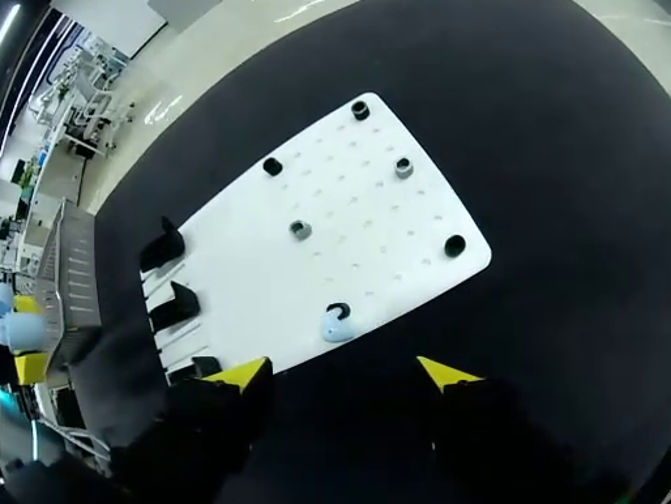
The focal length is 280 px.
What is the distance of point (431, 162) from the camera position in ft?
0.56

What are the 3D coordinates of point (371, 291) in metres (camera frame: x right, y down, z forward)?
(0.022, 0.025, 0.169)

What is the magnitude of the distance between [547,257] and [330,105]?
8.09 inches

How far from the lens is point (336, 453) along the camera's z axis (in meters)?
0.16

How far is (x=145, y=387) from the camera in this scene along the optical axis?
0.771 ft

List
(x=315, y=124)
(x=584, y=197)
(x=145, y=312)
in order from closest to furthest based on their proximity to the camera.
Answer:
(x=584, y=197) < (x=315, y=124) < (x=145, y=312)

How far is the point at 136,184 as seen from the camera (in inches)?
12.25

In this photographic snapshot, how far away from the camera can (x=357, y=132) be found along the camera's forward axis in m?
0.19

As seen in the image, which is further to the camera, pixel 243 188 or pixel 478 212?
pixel 243 188

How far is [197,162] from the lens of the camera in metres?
0.26

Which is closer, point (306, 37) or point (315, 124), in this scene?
point (315, 124)

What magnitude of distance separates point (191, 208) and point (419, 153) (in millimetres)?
215

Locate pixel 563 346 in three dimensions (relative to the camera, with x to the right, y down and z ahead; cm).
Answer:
(14.5, 5.9, 12.4)

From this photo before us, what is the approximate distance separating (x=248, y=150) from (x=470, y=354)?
0.795ft

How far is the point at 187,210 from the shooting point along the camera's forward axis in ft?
0.82

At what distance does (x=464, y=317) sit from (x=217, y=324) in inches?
7.21

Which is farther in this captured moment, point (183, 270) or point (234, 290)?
point (183, 270)

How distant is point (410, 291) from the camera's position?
0.16 m

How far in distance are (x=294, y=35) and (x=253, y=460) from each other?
45.1 centimetres

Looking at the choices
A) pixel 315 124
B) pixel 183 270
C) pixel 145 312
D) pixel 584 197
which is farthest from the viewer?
pixel 145 312

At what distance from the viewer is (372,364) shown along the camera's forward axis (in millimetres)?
163

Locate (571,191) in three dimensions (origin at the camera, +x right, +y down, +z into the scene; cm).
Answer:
(16.4, -4.6, 13.8)

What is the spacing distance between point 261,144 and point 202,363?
18.9 cm
